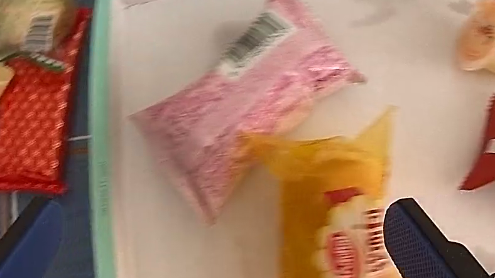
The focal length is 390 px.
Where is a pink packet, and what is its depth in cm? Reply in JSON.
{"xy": [245, 93], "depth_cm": 15.9}
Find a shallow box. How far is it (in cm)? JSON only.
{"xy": [105, 122], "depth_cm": 18.6}
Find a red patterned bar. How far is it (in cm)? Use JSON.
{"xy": [35, 118], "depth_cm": 20.6}
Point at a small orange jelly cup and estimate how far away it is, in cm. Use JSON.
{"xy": [494, 43], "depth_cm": 15.5}
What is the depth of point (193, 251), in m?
0.178
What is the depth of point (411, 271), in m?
0.083
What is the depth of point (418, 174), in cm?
17.1
